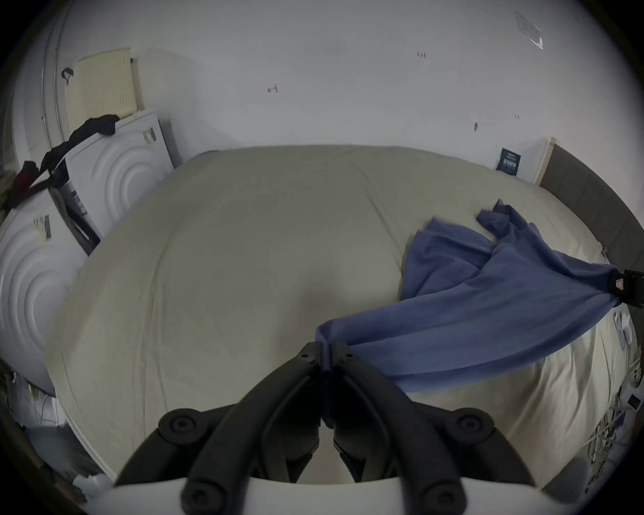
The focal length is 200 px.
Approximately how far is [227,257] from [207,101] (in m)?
0.947

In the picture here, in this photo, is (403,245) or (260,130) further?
(260,130)

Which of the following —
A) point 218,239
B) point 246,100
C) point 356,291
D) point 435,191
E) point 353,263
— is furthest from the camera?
point 246,100

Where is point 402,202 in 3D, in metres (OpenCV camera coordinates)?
(0.177, -0.122, 0.406)

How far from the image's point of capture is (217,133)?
80.6 centimetres

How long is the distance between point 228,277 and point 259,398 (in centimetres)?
24.9

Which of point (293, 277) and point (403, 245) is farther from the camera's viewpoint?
point (403, 245)

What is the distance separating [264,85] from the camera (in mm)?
645

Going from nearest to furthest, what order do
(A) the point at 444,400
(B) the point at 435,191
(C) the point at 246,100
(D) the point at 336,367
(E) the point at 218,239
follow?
(D) the point at 336,367, (A) the point at 444,400, (E) the point at 218,239, (B) the point at 435,191, (C) the point at 246,100

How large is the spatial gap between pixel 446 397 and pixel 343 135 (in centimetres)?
96.1

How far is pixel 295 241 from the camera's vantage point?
32.5 cm

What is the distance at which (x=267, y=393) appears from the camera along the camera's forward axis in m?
0.061

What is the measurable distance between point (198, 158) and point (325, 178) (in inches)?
27.25

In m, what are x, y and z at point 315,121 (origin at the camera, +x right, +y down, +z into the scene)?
(-0.029, -0.611, 0.763)

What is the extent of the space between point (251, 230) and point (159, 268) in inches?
7.68

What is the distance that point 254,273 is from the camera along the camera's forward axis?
0.281 m

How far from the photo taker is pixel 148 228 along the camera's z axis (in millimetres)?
384

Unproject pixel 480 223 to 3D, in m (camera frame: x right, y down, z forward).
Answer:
(0.362, -0.078, 0.357)

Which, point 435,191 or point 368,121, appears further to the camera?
point 368,121

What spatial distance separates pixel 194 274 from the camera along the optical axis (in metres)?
0.282

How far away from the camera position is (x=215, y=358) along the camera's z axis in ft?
0.641

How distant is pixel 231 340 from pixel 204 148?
3.585 ft

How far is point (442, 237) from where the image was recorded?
0.290 metres
